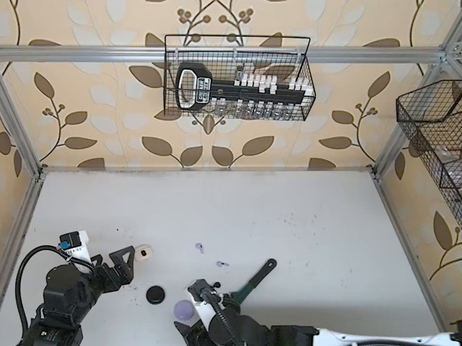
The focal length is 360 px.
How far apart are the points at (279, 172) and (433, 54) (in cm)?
51.2
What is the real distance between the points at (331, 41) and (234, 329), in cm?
77.5
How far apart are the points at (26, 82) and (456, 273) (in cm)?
126.3
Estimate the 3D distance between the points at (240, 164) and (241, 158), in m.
0.029
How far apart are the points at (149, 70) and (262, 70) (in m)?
0.304
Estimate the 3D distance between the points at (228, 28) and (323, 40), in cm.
24.8
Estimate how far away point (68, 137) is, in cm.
116.4
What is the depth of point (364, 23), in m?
0.884
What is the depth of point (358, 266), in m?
0.992
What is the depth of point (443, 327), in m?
0.932
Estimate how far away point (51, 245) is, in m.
0.700
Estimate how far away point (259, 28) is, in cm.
89.5
